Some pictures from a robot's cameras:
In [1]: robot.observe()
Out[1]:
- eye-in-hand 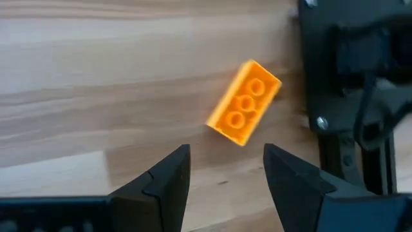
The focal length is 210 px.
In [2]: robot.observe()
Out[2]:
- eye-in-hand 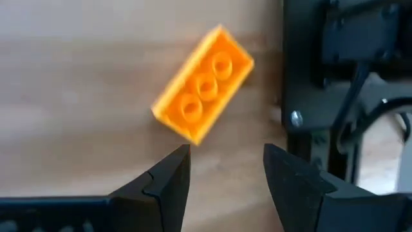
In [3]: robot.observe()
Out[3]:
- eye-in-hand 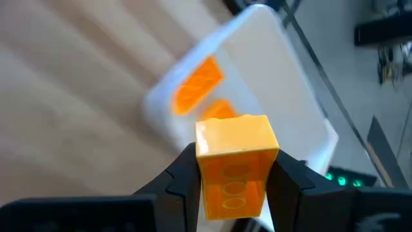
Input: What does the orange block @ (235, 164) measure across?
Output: approx. 29 mm
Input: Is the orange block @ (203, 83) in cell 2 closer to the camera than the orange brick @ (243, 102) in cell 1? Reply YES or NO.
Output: YES
